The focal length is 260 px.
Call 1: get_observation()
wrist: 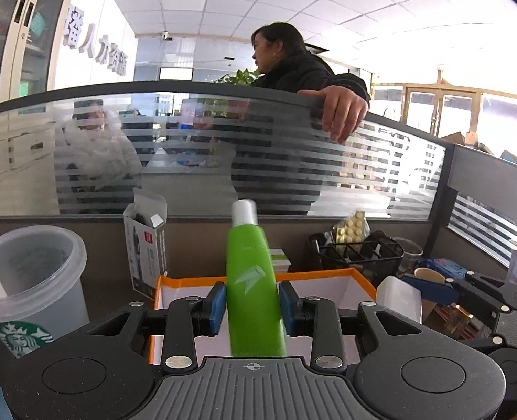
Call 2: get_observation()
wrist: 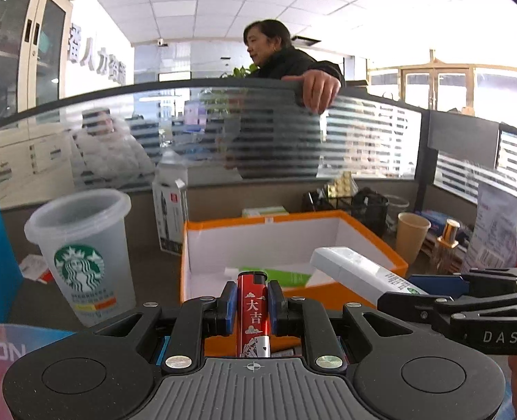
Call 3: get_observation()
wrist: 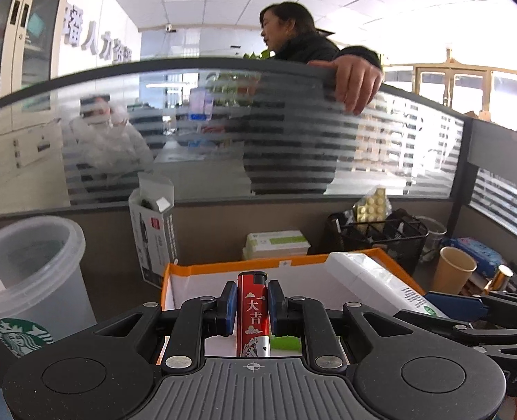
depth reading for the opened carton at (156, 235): 331 mm
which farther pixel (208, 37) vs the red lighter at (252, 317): Pixel (208, 37)
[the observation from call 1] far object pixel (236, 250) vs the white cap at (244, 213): The white cap at (244, 213)
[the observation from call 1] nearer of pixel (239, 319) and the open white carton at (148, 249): Pixel (239, 319)
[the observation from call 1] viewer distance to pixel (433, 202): 568 mm
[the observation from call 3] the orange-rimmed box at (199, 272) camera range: 287 mm
